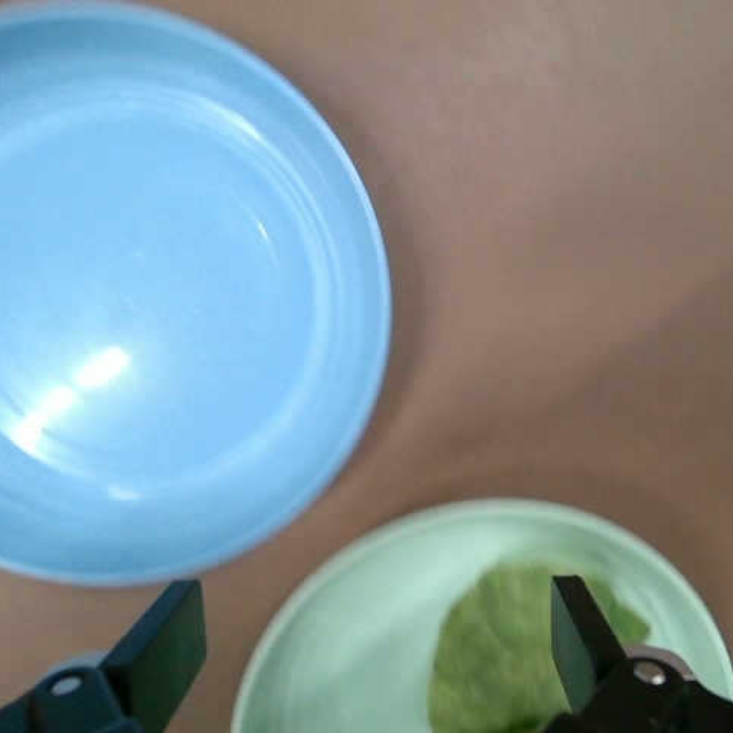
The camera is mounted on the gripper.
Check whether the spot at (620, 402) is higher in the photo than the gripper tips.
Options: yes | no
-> yes
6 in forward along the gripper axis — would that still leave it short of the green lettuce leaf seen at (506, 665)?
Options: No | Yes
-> No
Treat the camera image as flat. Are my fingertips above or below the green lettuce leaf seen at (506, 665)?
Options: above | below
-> above
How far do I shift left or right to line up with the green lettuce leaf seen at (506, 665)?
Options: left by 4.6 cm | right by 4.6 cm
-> right by 4.6 cm
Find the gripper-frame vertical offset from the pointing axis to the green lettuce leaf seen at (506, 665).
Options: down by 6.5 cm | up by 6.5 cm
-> down by 6.5 cm
